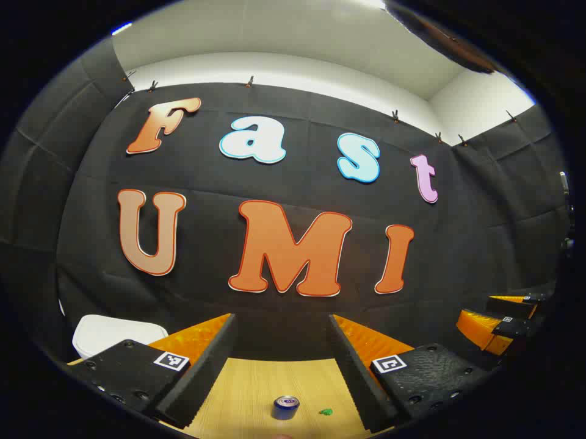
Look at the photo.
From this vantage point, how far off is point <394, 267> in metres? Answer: Approximately 0.715 m
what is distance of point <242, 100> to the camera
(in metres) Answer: Approximately 0.753 m
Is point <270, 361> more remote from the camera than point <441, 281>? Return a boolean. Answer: False
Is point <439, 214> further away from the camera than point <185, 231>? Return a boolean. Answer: True
